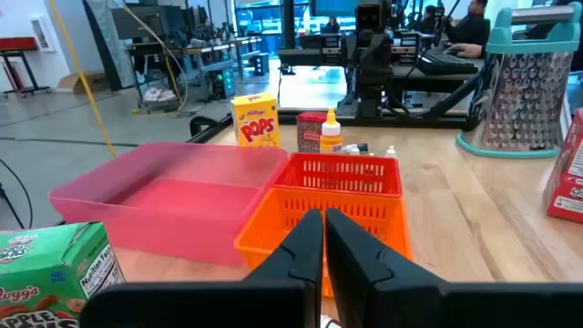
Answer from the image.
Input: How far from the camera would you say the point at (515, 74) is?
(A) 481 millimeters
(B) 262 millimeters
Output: (A) 481 millimeters
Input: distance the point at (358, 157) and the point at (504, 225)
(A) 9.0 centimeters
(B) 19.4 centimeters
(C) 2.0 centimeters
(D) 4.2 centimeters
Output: (B) 19.4 centimeters
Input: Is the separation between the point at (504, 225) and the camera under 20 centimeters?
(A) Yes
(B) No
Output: (B) No
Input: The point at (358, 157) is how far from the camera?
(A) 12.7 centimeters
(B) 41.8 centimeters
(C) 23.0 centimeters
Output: (B) 41.8 centimeters
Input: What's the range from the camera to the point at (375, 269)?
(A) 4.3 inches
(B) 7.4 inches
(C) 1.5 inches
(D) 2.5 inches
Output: (D) 2.5 inches
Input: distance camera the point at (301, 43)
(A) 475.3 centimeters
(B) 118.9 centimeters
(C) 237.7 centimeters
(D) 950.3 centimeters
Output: (B) 118.9 centimeters
